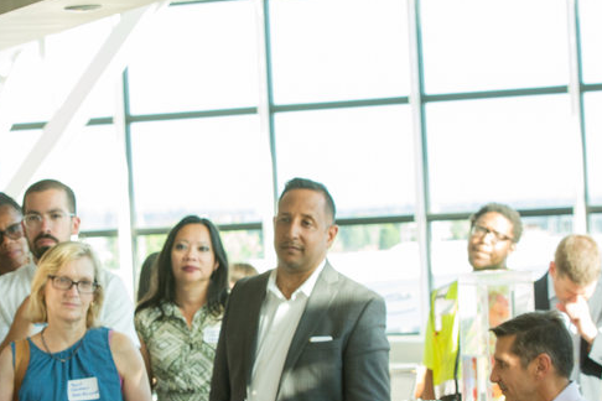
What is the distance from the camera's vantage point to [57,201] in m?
4.86

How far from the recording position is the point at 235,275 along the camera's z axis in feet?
22.2

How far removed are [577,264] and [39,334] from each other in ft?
10.1

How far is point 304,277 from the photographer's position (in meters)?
4.28

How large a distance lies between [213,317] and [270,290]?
1.73 feet

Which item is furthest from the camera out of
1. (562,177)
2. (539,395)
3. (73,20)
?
(562,177)

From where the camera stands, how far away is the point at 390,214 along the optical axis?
488 inches

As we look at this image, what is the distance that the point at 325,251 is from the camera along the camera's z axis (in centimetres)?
433

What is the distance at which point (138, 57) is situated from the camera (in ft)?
41.5

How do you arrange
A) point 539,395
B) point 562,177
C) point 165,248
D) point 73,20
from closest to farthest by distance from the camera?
1. point 539,395
2. point 165,248
3. point 73,20
4. point 562,177

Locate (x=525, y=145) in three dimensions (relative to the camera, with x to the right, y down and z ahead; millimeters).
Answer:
(2042, -501, 12156)

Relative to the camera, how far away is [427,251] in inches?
486

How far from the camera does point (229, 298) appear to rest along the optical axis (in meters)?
4.50

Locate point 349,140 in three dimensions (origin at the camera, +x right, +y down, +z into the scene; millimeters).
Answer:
(457, -568, 12453)

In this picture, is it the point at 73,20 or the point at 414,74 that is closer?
the point at 73,20

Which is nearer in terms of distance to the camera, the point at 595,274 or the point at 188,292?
the point at 188,292

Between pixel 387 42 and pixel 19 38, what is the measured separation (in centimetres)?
642

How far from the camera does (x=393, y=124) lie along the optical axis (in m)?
12.4

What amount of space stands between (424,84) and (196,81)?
219 cm

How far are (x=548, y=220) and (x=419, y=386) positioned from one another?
631cm

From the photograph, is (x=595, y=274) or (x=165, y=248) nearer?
(x=165, y=248)

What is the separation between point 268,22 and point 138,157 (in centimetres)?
182

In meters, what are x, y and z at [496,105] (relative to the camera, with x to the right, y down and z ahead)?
(1.78, -0.87, 12.21)
